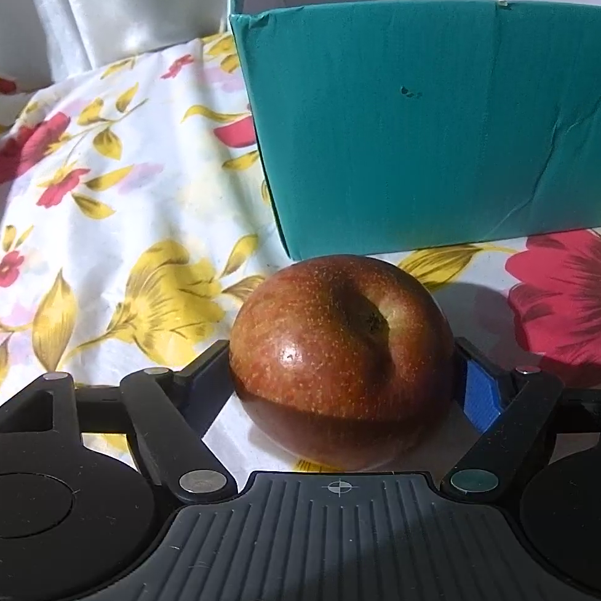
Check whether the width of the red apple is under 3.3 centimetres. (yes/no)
No.
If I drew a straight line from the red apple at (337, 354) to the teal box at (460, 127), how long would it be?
Around 8.5 centimetres.
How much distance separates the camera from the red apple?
10.4 centimetres.
